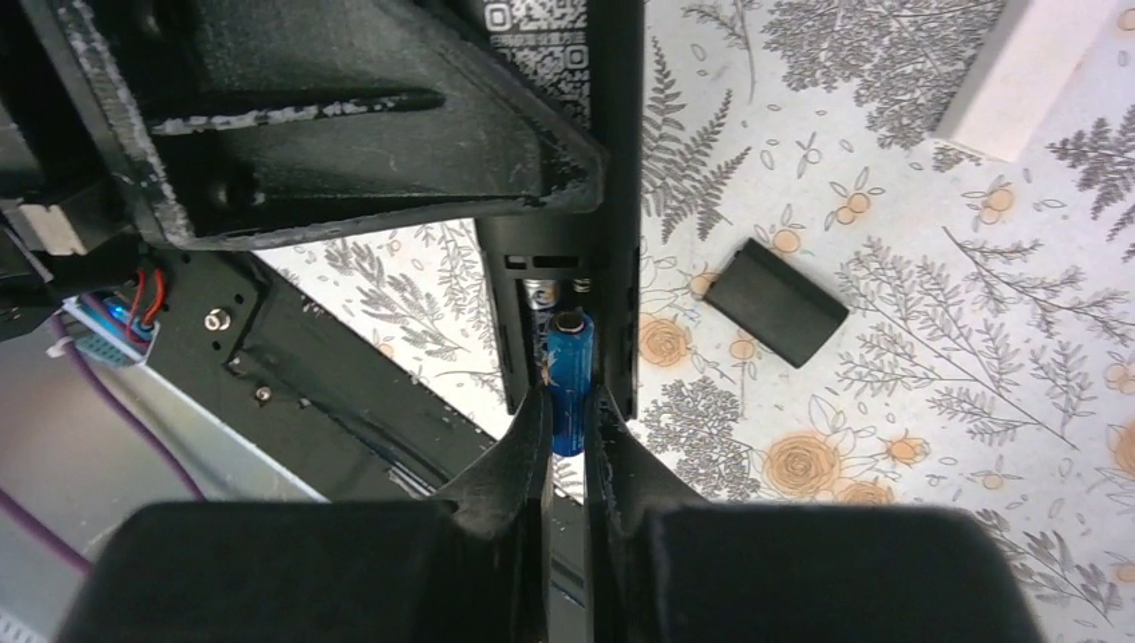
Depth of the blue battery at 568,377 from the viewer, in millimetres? Approximately 134mm.
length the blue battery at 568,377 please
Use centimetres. Approximately 3cm.
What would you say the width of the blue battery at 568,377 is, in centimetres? Approximately 1cm.
